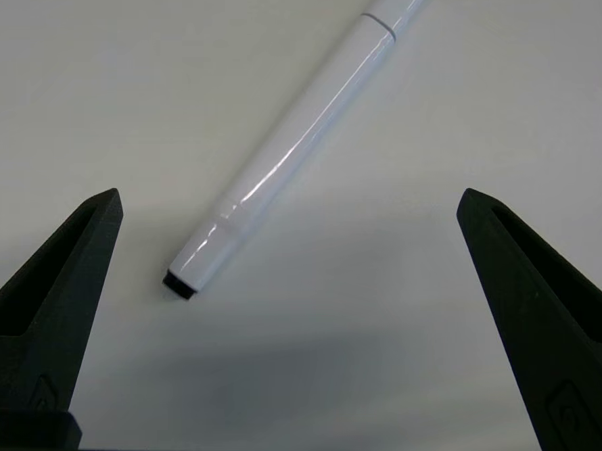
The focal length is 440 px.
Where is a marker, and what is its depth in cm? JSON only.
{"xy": [353, 61], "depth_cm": 15.3}
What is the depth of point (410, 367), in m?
0.153
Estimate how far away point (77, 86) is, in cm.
16.2
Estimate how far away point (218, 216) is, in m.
0.152
